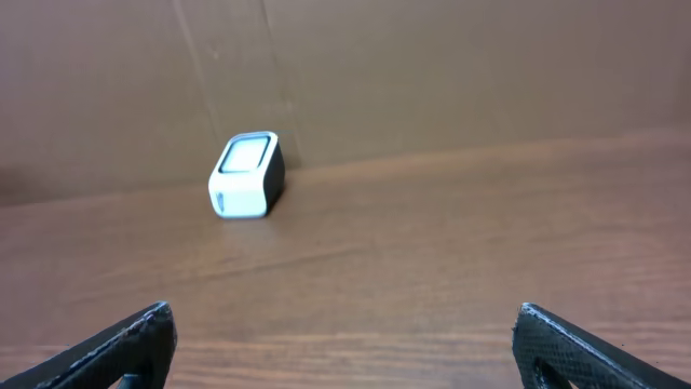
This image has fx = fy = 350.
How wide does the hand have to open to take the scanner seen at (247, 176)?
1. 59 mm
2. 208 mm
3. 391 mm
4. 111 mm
4. 111 mm
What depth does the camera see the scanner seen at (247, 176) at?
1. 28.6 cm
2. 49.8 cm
2. 49.8 cm
